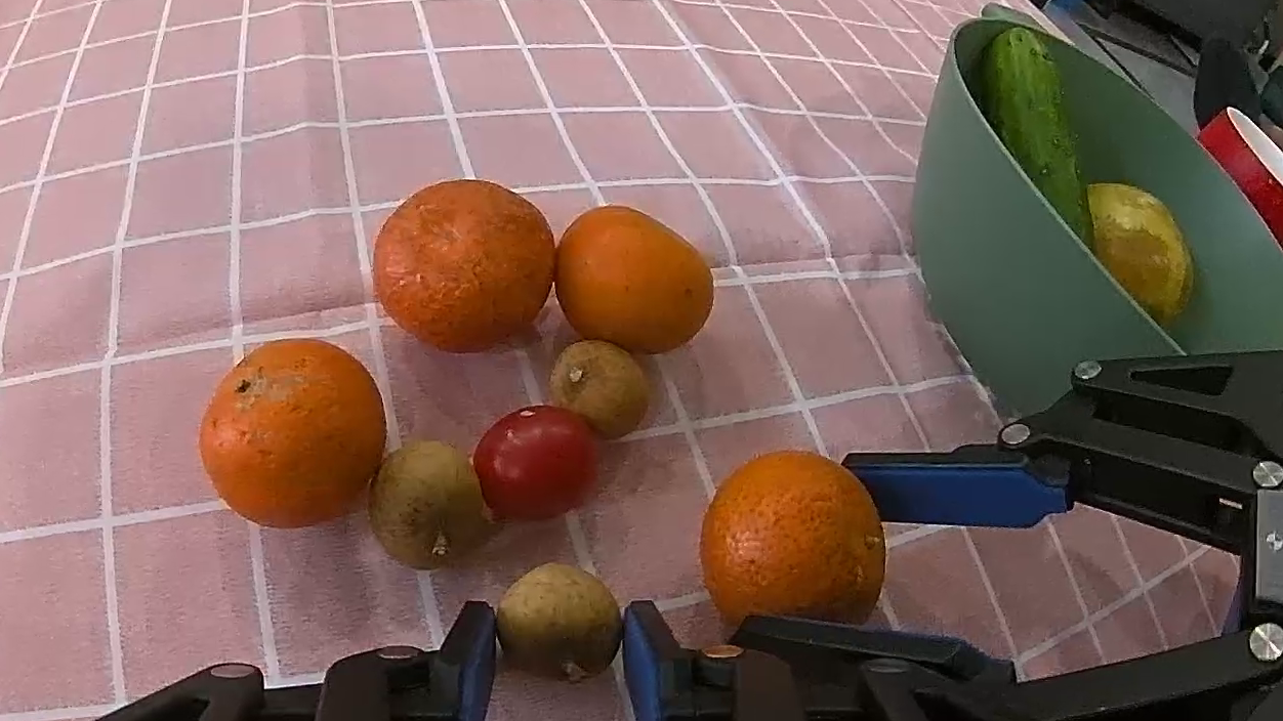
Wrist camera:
need width of the small red tomato located at column 538, row 455
I need it in cm. 2.9 centimetres
How far is it from the pink checked cloth located at column 37, row 187 over to the large yellow-green fruit located at column 1141, row 247? I need it in cm. 41.2 centimetres
If I drew a straight line from the small red tomato located at column 538, row 455 to the cucumber located at column 1022, row 99, how long would it be? I need it in cm. 21.8 centimetres
